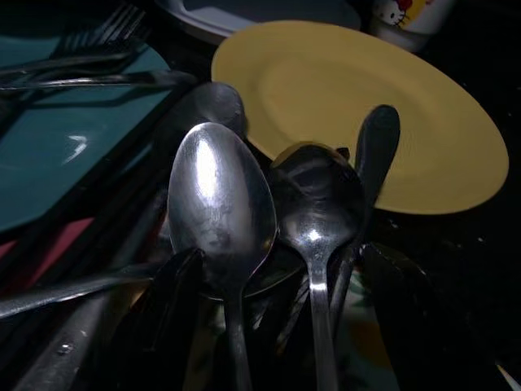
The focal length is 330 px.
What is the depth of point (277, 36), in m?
0.28
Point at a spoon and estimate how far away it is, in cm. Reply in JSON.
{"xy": [221, 209], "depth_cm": 12.2}
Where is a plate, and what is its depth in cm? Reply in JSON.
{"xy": [308, 79], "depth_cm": 26.5}
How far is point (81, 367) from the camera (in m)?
0.11
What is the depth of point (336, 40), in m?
0.30
